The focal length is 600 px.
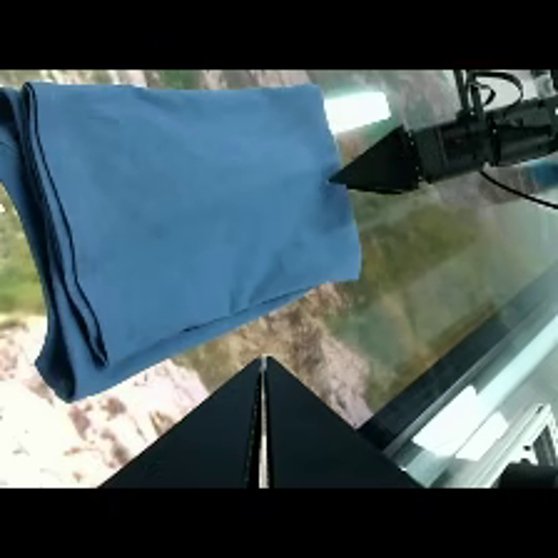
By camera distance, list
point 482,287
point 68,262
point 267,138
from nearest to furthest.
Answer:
1. point 68,262
2. point 267,138
3. point 482,287

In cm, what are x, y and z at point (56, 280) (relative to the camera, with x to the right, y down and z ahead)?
(-14.6, -0.6, 42.9)

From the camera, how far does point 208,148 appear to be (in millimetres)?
535

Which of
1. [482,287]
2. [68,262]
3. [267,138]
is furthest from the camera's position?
[482,287]

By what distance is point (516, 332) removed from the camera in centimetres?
89.0

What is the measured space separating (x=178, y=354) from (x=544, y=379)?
2.215ft

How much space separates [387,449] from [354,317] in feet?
0.512

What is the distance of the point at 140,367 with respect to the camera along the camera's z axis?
468 mm

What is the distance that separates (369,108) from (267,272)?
27.4cm

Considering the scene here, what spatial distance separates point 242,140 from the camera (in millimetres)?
566

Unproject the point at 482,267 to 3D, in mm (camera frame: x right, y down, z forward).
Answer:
(311, -29, 836)

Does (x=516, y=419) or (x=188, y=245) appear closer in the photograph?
(x=188, y=245)

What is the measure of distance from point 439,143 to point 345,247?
0.143 meters

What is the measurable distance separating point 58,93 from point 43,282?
0.461ft

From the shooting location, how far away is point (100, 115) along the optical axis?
0.464 meters

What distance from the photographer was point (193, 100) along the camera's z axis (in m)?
0.529

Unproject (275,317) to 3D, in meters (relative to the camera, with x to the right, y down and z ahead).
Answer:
(0.015, 0.028, 0.573)

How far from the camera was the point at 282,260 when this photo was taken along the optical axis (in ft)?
1.909

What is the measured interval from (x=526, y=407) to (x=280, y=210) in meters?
0.546

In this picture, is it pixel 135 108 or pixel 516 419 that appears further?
pixel 516 419

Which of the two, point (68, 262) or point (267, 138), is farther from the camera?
point (267, 138)

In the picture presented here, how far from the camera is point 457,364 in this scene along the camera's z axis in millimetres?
777

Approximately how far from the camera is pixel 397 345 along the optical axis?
2.274 ft
